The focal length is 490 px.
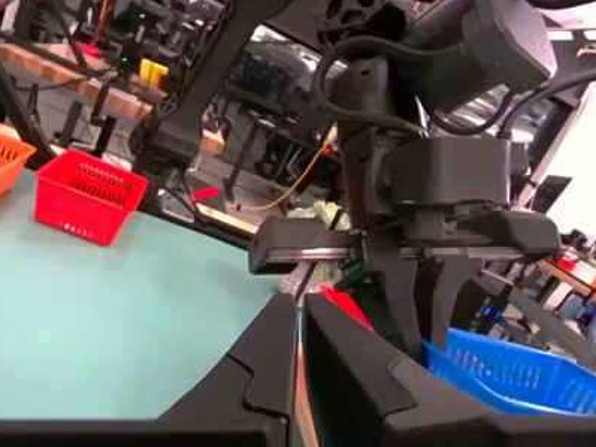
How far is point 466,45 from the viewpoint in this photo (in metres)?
0.262

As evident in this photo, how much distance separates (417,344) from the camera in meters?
0.273

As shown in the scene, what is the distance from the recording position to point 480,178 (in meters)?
0.247

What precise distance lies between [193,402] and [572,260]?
3.634 m

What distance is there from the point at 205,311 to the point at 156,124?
0.897 feet

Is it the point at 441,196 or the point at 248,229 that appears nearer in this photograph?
the point at 441,196

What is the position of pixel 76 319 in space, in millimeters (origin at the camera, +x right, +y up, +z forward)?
(-186, -80, 394)

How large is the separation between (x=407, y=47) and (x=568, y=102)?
4.451 meters

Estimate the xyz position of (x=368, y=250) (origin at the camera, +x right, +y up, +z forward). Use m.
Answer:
(0.038, -0.015, 0.272)

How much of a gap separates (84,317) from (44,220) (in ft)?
0.565

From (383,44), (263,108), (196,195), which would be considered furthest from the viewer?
(263,108)

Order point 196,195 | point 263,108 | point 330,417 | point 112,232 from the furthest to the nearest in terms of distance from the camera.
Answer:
1. point 263,108
2. point 196,195
3. point 112,232
4. point 330,417

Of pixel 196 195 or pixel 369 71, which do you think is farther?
pixel 196 195

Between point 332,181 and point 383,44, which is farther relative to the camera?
point 332,181

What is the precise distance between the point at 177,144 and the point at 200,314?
0.269m

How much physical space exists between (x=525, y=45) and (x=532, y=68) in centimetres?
1.2

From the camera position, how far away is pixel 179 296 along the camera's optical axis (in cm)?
51.8

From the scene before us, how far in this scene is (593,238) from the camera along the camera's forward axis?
12.218 ft

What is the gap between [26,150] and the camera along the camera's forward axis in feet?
1.868

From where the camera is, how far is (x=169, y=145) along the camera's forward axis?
26.08 inches

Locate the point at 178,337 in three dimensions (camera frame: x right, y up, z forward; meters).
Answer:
(-0.112, -0.106, 0.445)

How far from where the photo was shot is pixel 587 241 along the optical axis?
11.908 feet

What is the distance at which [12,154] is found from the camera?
1.866ft
